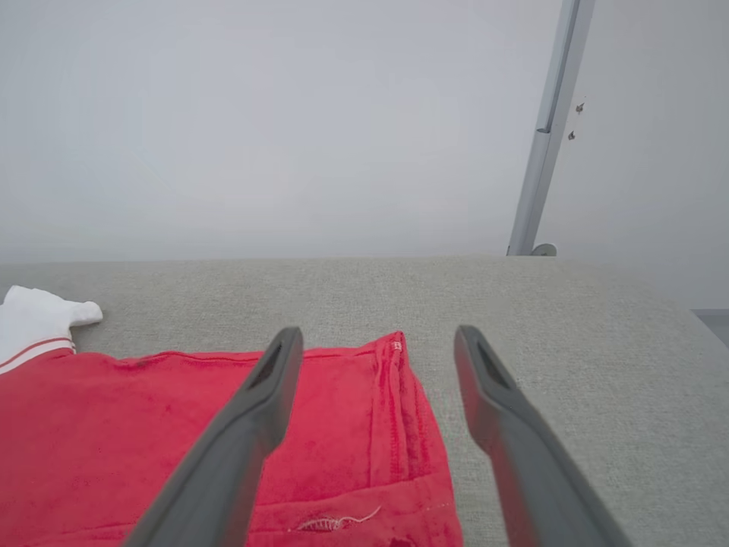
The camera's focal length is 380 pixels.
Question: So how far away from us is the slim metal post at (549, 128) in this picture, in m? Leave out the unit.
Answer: 0.521

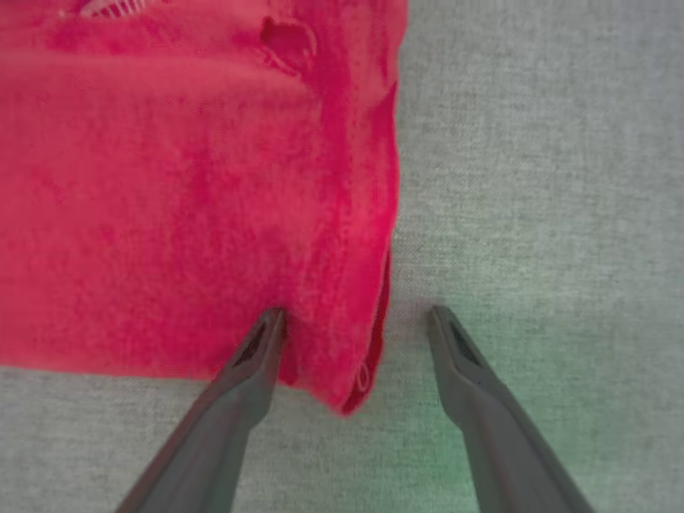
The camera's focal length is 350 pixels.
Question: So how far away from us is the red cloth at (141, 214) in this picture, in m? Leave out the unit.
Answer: 0.095

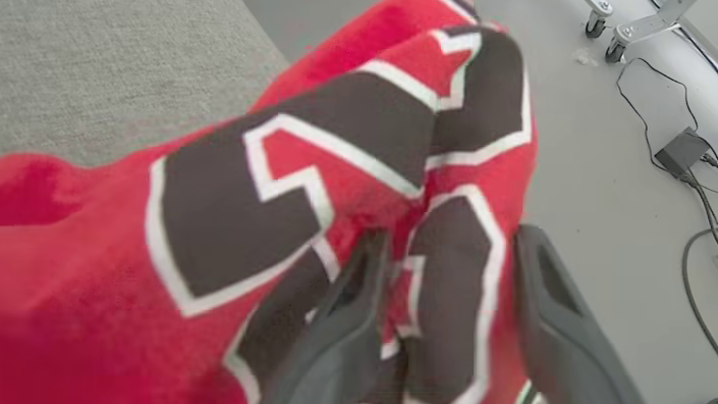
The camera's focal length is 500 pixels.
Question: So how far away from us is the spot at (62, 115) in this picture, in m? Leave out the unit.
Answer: 0.195

